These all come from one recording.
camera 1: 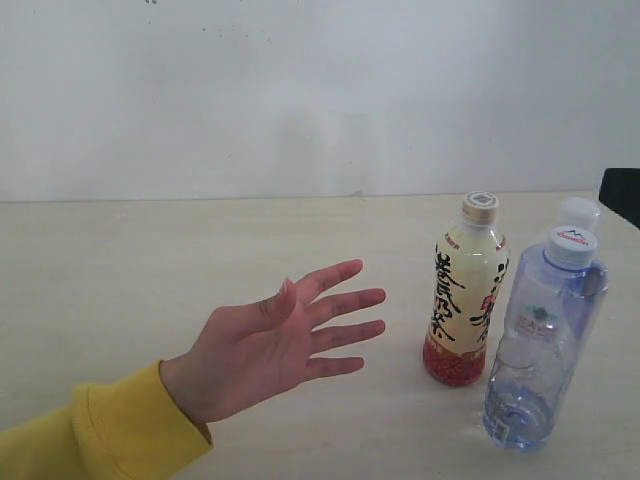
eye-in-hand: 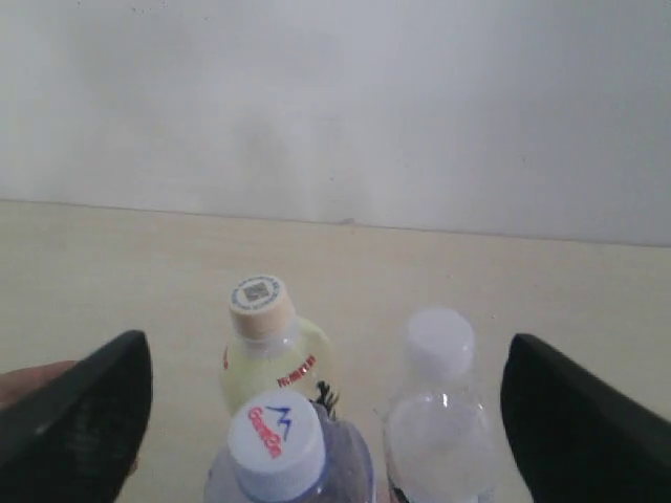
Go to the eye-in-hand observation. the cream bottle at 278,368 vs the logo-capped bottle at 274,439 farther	The cream bottle.
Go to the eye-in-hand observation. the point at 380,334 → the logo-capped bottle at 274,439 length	36.1 centimetres.
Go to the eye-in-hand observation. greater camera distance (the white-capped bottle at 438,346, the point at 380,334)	The point at 380,334.
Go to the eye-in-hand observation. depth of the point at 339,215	70.1 centimetres.
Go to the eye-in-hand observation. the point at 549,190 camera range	58.4 centimetres.
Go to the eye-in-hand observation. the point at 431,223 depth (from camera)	66.2 centimetres.
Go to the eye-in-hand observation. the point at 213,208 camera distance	76.8 centimetres.
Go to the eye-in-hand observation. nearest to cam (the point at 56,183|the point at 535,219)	The point at 535,219.
